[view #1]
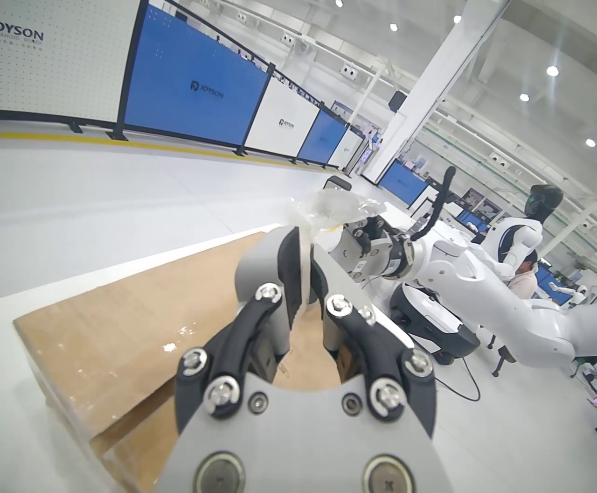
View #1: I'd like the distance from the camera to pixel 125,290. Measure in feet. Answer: 0.7ft
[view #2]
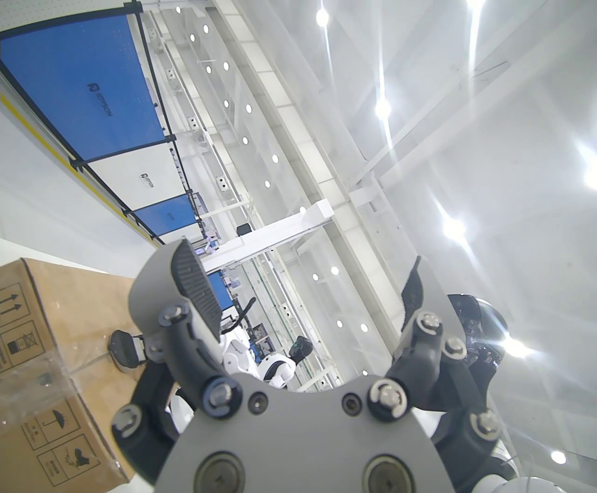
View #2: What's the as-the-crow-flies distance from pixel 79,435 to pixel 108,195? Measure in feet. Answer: 13.3ft
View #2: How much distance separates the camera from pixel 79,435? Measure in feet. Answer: 0.6ft
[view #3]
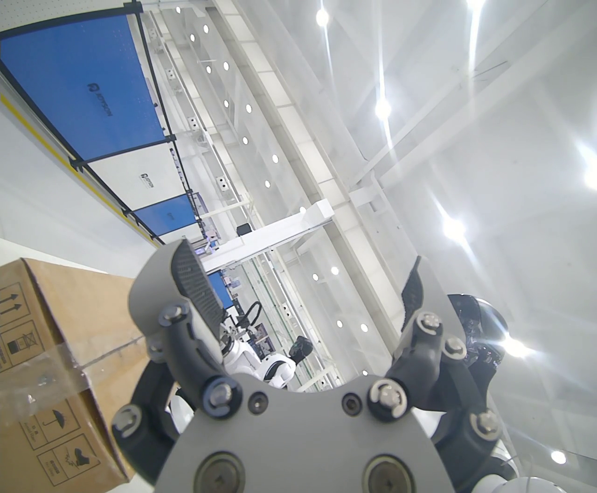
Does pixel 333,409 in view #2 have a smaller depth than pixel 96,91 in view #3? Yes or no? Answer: yes
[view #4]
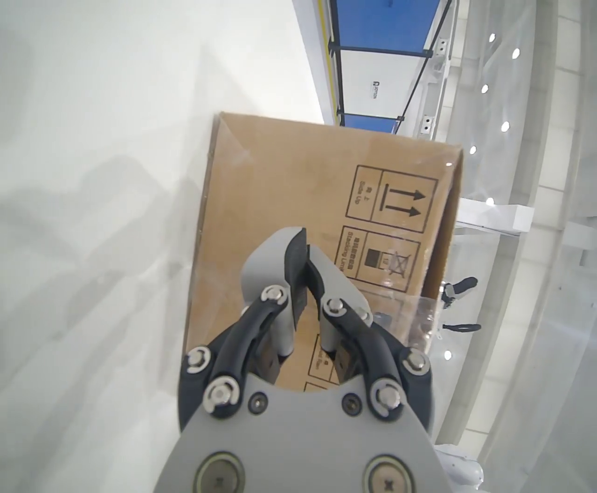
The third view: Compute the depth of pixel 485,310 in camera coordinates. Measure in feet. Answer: 1.7ft
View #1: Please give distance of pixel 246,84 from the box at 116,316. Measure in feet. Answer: 9.7ft
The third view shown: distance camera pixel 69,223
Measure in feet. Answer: 6.0ft
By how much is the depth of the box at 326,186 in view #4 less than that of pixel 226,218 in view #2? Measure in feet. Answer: 21.1ft
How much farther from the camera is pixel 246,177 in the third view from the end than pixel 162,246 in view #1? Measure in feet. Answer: 17.8ft
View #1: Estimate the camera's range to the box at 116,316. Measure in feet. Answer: 0.6ft
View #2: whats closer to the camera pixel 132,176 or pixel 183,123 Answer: pixel 132,176
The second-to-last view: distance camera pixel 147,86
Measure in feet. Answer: 6.5ft
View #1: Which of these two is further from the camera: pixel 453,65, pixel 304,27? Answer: pixel 304,27
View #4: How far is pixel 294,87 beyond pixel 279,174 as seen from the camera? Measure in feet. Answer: 0.4ft
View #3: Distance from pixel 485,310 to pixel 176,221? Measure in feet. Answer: 17.2ft
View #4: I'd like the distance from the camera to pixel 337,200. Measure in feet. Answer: 0.4ft
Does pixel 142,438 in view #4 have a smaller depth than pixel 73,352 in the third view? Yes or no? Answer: yes
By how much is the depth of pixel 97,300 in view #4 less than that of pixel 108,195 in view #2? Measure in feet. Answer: 9.8ft
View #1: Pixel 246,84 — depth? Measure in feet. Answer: 7.9ft
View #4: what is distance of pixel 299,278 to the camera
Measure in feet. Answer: 0.4ft
